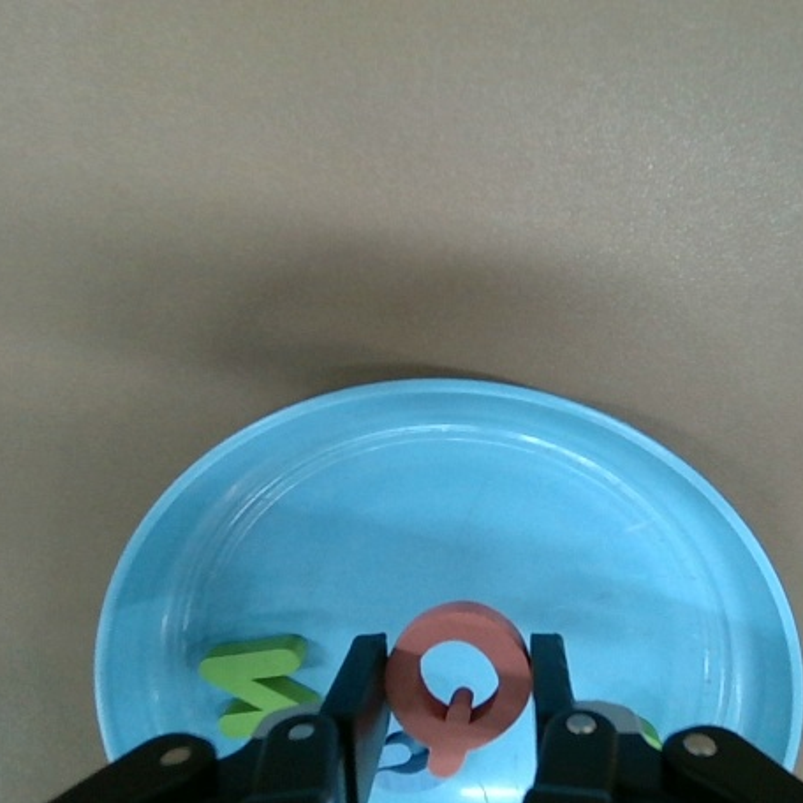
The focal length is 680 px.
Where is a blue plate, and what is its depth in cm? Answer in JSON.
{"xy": [379, 502], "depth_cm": 19.6}
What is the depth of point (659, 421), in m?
0.193
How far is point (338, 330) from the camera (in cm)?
18.8
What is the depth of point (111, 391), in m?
0.193
